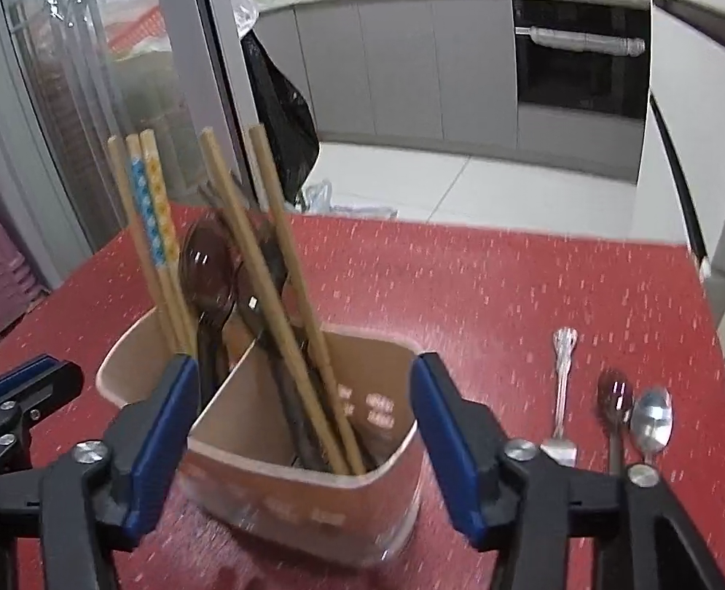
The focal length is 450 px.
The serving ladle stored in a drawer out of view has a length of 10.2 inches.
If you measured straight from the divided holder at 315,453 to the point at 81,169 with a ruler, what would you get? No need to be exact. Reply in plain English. I'd say 104 cm.
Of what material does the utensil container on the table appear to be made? Moulded plastic
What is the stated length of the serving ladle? 10.2 inches
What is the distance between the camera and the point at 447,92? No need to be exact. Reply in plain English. It's about 178 cm away.
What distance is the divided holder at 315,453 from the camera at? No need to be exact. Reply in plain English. It's about 21 cm away.
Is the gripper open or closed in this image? The gripper is open.
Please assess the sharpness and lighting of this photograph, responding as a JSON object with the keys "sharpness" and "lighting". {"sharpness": "slightly soft", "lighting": "adequate"}
